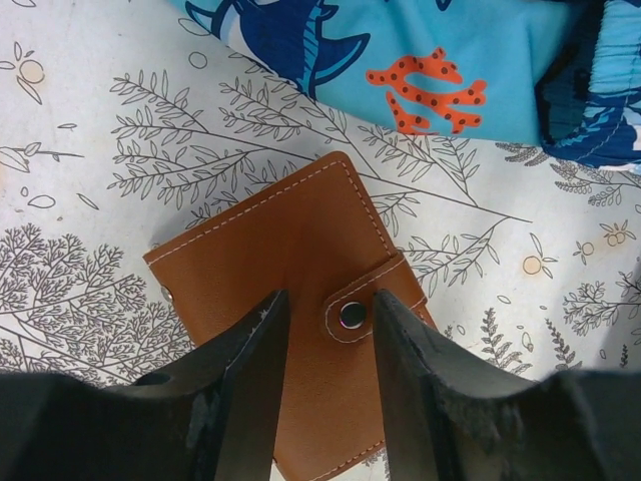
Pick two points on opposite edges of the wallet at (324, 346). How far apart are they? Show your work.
True size: about 10.3 cm
Opposite edges: (242, 201), (381, 446)
Apparent size = sqrt((381 - 242)^2 + (446 - 201)^2) = 282 px
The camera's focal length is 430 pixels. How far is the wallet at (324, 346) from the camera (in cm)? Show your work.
Depth = focal length * true size / apparent size = 430 * 10.3 / 282 = 15.7 cm
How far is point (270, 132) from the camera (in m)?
0.16
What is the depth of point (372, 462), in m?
0.18
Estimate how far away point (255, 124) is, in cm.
16.0
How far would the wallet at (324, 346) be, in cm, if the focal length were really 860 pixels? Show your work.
Depth = focal length * true size / apparent size = 860 * 10.3 / 282 = 31.4 cm
